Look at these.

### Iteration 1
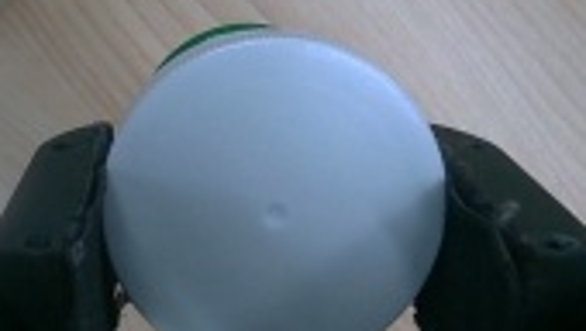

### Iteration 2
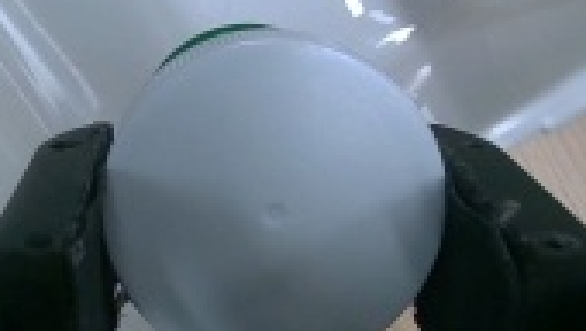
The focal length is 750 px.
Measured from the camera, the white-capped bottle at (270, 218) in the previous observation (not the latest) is 0.089 metres away.
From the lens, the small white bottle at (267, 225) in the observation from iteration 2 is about 0.088 metres away.
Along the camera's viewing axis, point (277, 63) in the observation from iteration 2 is 0.089 metres out.
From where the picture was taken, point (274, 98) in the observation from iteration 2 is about 0.089 metres away.
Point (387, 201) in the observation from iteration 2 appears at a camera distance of 0.091 metres.
